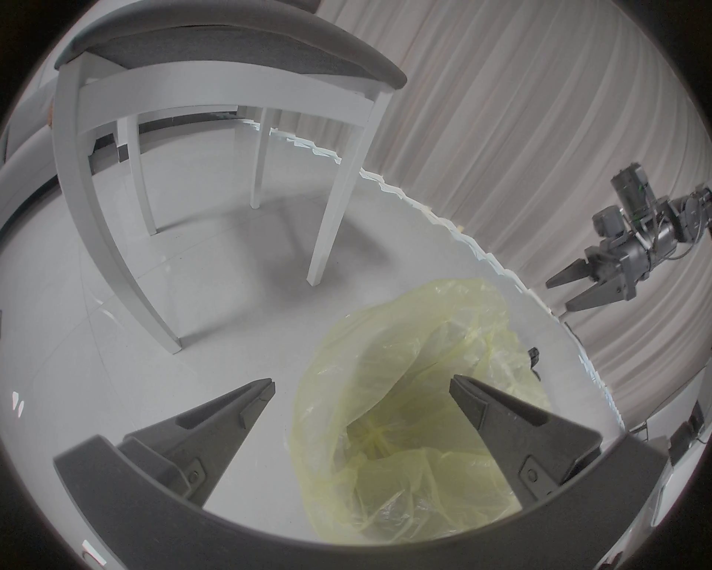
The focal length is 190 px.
Prompt: Camera distance of point (277,340) (centimeters)?
Response: about 35.5 cm

Prompt: Camera distance of point (188,351) (centimeters)?
Response: about 26.9 cm

Prompt: Camera distance of point (447,195) (centimeters)?
Response: about 103.8 cm

Prompt: Camera distance of point (261,349) (centimeters)?
Response: about 33.2 cm

Prompt: Camera distance of point (501,269) (centimeters)?
Response: about 108.9 cm

Prompt: Camera distance of point (191,326) (centimeters)?
Response: about 29.7 cm

Prompt: Would you say point (300,185) sits under 36 cm away from the camera? Return a boolean.
Response: false

